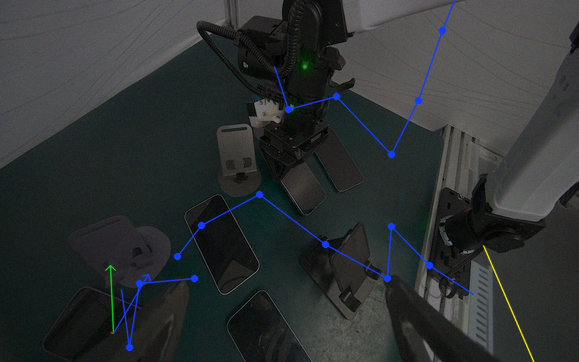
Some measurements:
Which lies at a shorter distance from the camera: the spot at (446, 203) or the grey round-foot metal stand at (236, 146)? the grey round-foot metal stand at (236, 146)
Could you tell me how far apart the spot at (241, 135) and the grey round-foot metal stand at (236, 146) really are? 20 mm
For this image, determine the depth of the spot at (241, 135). 335 mm
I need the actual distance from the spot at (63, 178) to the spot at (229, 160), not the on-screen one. 302 mm
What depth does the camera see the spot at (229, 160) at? 346 mm
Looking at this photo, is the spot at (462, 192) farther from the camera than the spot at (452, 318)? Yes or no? yes
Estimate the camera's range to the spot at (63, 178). 359 mm
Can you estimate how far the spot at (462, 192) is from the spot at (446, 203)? 63 mm
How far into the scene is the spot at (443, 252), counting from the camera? 383 mm
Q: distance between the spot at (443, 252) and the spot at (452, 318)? 100 mm
